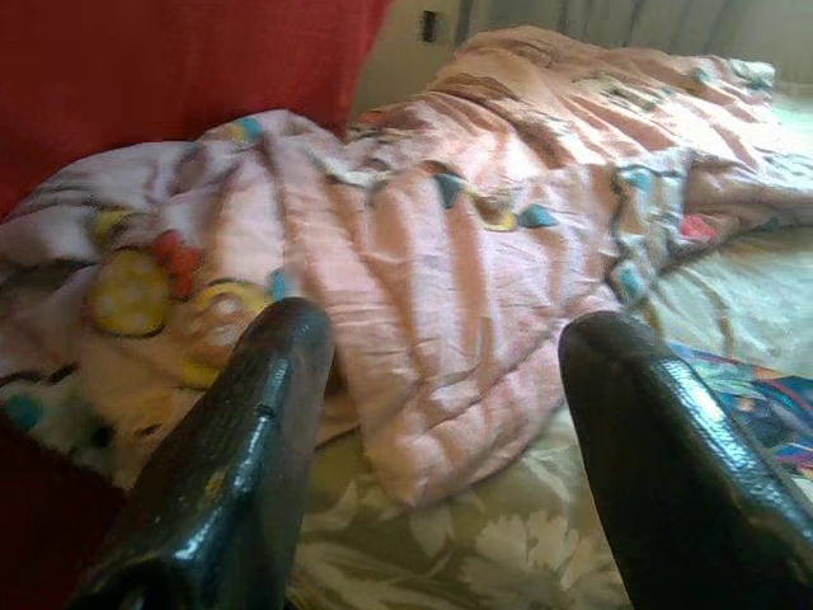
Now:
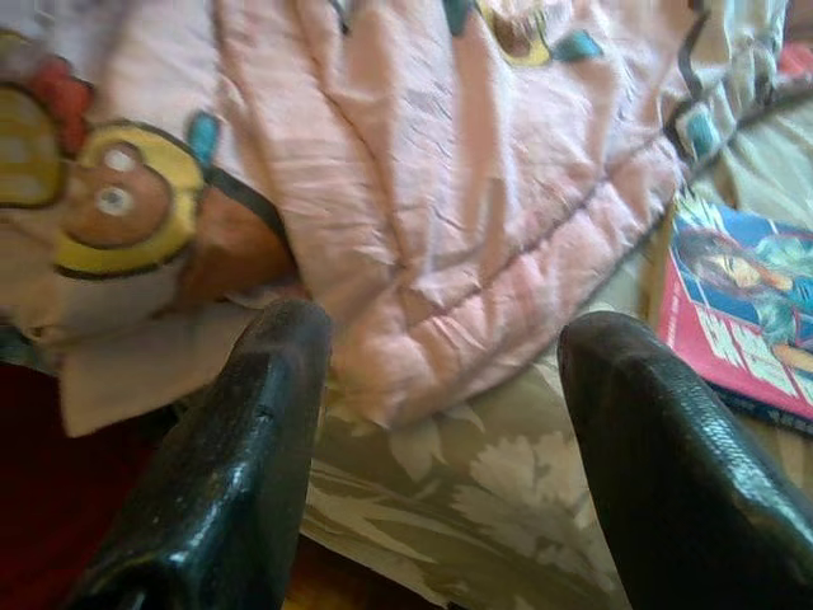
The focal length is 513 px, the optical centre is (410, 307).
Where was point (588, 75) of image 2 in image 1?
[545, 239]
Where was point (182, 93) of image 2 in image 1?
[265, 257]
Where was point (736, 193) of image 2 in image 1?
[659, 326]
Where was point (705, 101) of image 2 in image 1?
[631, 258]
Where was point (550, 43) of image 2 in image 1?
[516, 215]
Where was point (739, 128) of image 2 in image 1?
[659, 276]
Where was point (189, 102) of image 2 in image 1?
[270, 263]
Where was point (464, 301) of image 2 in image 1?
[468, 408]
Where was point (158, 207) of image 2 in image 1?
hidden
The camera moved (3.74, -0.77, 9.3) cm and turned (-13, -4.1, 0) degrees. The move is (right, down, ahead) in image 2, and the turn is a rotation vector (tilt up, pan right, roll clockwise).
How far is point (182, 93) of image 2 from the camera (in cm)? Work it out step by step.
In image 1: (265, 257)
Lens distortion: small
Without the rotation = (265, 257) rotated by (13, 4.1, 0) degrees = (298, 137)
Shift in x = 298 - 182 = 116 px
Pixels from centre = 298 - 410 = -112 px
Depth = (focal length * move right - pixels from centre * move ahead) / shift = (513 * 3.74 - (-112) * 9.3) / 116 = (1918.62 - (-1041.6)) / 116 = 2960.22 / 116 = 25.5 cm
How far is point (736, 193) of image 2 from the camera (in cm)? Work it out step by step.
In image 1: (659, 326)
Lens distortion: small
Without the rotation = (659, 326) rotated by (13, 4.1, 0) degrees = (711, 207)
Shift in x = 711 - 736 = -25 px
Pixels from centre = 711 - 410 = 301 px
Depth = (focal length * move right - pixels from centre * move ahead) / shift = (513 * 3.74 - 301 * 9.3) / (-25) = (1918.62 - 2799.3) / (-25) = -880.68 / (-25) = 35.2 cm
